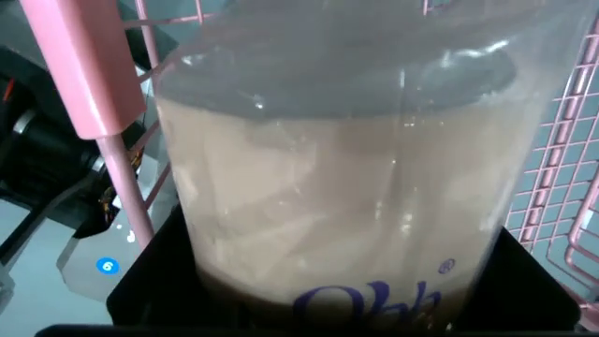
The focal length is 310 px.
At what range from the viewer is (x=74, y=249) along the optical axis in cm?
66.7

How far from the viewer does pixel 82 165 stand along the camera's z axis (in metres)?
0.636

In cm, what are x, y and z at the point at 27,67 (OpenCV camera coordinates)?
(-45.3, -17.1, 51.3)

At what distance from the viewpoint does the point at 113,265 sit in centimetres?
69.1

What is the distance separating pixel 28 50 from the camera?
0.497 metres

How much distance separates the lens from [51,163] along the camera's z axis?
619mm

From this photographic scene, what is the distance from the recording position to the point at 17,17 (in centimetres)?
47.2

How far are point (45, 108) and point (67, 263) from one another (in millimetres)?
343

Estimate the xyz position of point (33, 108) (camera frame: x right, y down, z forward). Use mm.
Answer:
(-489, -114, 564)

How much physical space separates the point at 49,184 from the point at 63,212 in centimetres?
14.6

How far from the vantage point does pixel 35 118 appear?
576 millimetres

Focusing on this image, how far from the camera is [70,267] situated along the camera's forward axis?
67.3 centimetres

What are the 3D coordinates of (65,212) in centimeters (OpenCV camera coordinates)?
(-56.4, 10.6, 74.3)

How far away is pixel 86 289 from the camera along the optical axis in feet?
2.299
